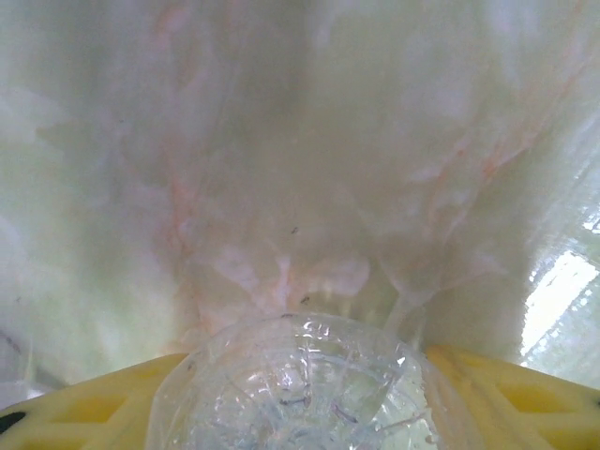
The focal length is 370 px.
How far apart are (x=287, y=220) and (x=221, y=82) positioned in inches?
1.50

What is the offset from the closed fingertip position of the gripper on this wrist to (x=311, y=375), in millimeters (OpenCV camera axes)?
(1, 5, 7)

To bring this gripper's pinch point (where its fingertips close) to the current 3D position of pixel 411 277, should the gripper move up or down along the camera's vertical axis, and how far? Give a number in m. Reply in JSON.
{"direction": "up", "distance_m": 0.024}

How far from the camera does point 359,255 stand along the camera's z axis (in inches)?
3.69

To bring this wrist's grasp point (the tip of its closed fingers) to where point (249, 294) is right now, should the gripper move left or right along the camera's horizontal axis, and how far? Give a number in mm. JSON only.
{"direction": "left", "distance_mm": 17}

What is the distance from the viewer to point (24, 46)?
0.101 meters

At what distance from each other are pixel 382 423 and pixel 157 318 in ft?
0.252

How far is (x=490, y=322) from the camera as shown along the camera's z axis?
90mm

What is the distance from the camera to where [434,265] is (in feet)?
0.292

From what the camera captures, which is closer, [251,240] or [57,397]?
[57,397]

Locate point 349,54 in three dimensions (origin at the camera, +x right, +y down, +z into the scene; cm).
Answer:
(1.0, -3.7, 7.9)

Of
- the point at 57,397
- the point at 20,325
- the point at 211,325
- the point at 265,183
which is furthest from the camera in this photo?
the point at 20,325

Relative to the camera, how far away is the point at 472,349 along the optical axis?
0.093 metres

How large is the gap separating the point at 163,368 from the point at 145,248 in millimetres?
44

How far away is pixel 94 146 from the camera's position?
4.15 inches

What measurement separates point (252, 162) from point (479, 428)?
0.244ft

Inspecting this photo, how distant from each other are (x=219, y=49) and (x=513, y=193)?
0.075m

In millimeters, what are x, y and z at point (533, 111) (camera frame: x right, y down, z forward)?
(47, -23, 73)

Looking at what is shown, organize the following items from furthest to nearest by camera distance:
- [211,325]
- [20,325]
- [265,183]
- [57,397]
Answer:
[20,325], [211,325], [265,183], [57,397]

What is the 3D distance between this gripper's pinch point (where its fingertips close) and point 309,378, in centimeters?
0.9

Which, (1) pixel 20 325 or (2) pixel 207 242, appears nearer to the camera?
(2) pixel 207 242

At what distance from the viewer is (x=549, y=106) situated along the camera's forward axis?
0.236ft

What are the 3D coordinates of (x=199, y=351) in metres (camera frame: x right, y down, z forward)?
(-0.033, 0.040, 0.115)

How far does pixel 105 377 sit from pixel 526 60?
10.7 centimetres

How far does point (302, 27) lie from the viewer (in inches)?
3.15

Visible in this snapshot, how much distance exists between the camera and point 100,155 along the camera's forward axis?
0.347 ft

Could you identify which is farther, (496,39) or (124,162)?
(124,162)
